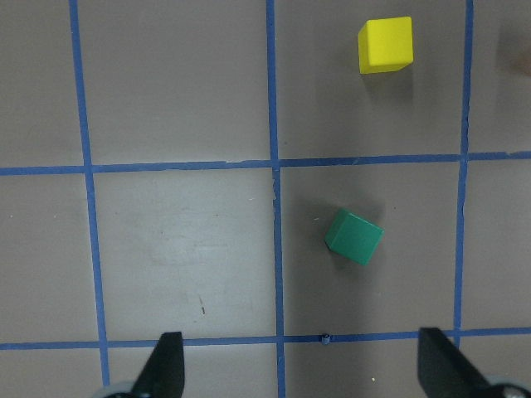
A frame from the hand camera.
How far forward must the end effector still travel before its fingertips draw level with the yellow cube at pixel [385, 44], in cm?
Only counting the approach direction, the yellow cube at pixel [385, 44] is forward of the fingertip plane by 29.2 cm.
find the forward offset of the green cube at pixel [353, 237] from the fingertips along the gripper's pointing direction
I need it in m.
Looking down the gripper's axis, the fingertips are behind the green cube at pixel [353, 237] by 0.292 m.
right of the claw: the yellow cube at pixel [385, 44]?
Yes
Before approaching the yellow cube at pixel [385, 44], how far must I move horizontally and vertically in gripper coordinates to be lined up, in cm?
In the gripper's frame, pointing the fingers straight at the yellow cube at pixel [385, 44] calls for a shift of 11.6 cm to the right and 19.9 cm up.
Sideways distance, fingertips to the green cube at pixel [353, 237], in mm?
The left-right offset of the green cube at pixel [353, 237] with respect to the end effector is 86 mm to the right.
